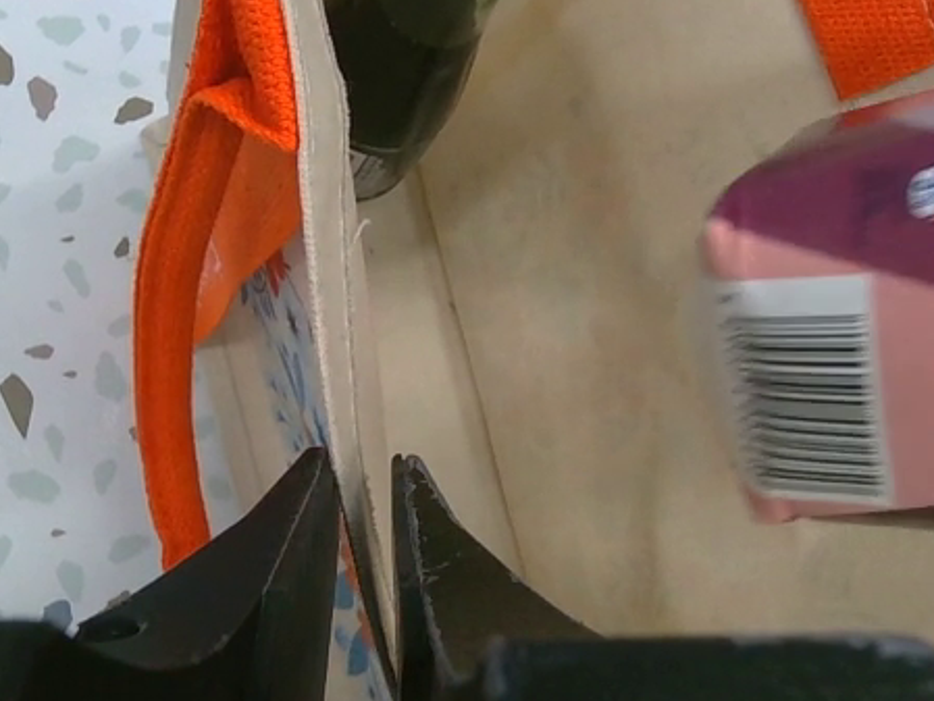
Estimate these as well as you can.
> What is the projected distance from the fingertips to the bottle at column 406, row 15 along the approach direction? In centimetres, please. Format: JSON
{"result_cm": 11.8}
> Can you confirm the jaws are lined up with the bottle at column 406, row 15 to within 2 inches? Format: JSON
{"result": true}
